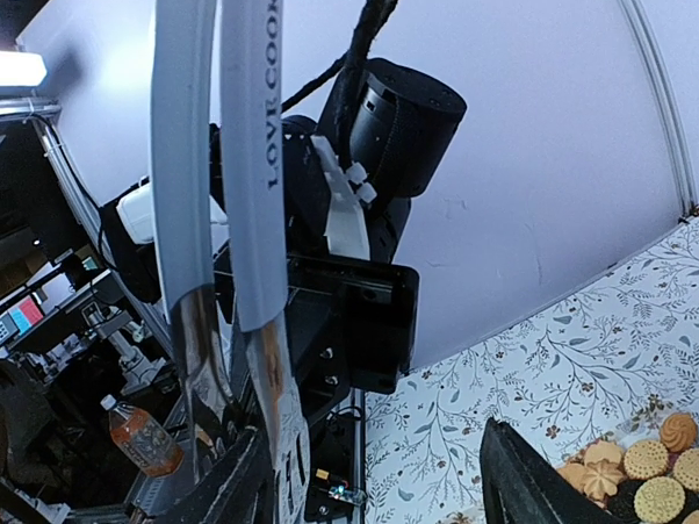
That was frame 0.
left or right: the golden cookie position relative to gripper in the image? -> Right
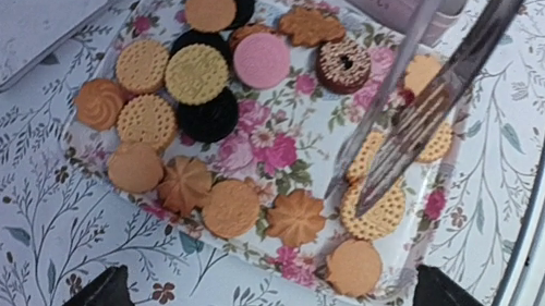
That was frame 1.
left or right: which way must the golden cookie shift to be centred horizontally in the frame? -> Right
